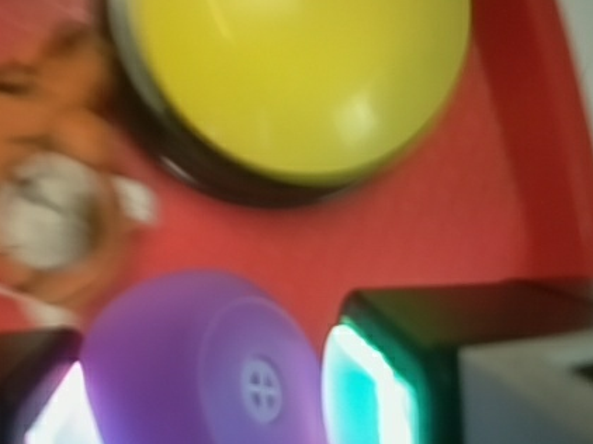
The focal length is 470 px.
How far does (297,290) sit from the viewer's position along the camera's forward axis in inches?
5.68

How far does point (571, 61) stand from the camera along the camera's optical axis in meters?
0.151

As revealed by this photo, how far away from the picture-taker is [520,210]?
0.547ft

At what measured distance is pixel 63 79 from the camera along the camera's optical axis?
0.370 feet

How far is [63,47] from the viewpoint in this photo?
0.374 ft

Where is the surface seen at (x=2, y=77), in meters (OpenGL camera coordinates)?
(-0.078, 0.038, -0.109)

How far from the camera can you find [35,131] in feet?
0.359

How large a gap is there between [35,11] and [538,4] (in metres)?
0.151

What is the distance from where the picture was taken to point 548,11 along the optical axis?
0.488 feet

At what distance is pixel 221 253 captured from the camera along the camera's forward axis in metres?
0.135

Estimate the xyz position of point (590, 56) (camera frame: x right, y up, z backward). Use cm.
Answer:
(10.6, 5.8, -17.1)

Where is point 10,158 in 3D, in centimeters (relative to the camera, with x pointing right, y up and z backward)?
(-7.3, 1.6, -10.8)

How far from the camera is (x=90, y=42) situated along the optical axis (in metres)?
0.115
